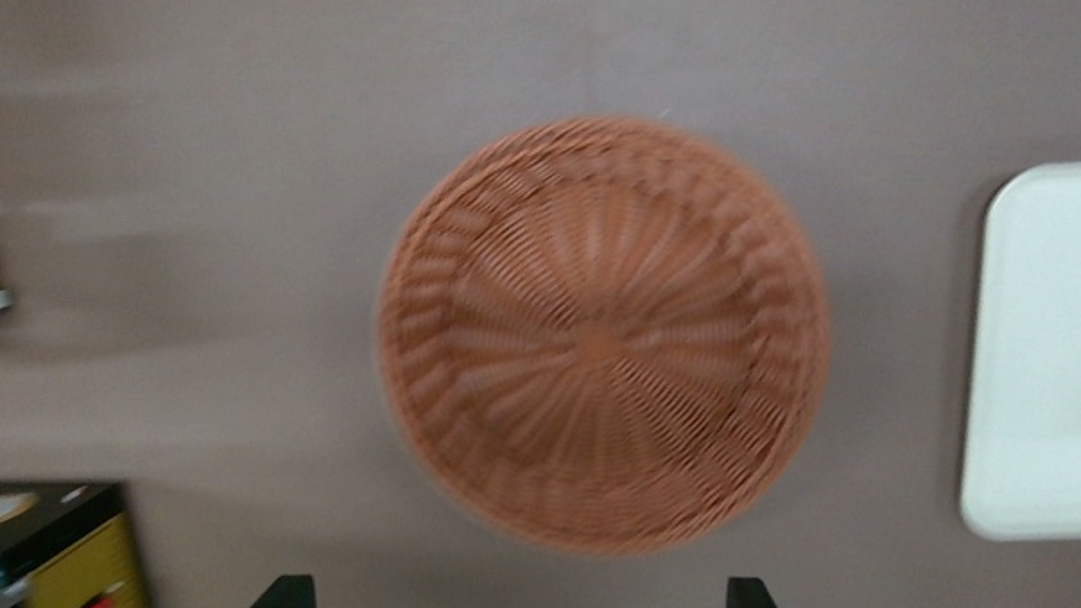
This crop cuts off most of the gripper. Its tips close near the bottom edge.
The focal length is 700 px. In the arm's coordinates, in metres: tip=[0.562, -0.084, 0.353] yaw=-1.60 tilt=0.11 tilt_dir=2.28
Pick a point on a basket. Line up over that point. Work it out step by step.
Basket: at (605, 334)
Where the gripper would land: (598, 323)
Gap right in the image ~ 0.004 m
Gap up in the image ~ -0.008 m
Image right, in the arm's axes = (cos(yaw), sin(yaw)) = (cos(-1.60), sin(-1.60)) = (-0.029, -1.000)
Image up, in the arm's axes = (-sin(yaw), cos(yaw)) = (1.000, -0.029)
Move = gap right * image right + gap up * image up = 0.004 * (-0.029, -1.000) + (-0.008) * (1.000, -0.029) = (-0.008, -0.004) m
New position = tip + move = (0.562, -0.084) + (-0.008, -0.004) = (0.554, -0.088) m
Distance to move = sqrt((-0.008)**2 + (-0.004)**2) = 0.009 m
Lined up before moving (within 0.02 m)? 0.009 < 0.02, so yes
